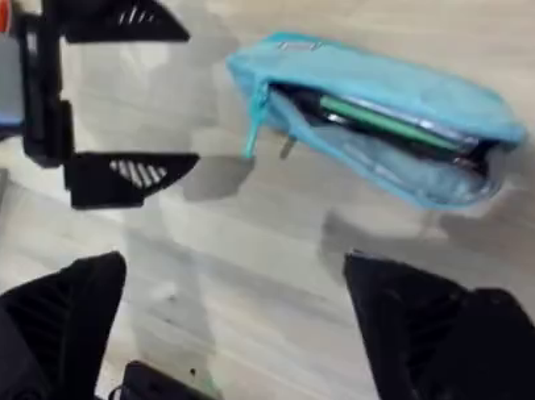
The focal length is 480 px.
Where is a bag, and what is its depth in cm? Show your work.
Pixel: (355, 111)
Edge pixels: (238, 84), (503, 158)
Span in pixels = sqrt((503 - 238)**2 + (158 - 84)**2) = 275 px
Real span ~ 20.8 cm
Depth = focal length * real span / span in pixels = 480 * 20.8 / 275 = 36.3 cm
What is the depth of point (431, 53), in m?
0.395
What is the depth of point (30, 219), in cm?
63.3
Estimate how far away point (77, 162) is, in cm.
35.3
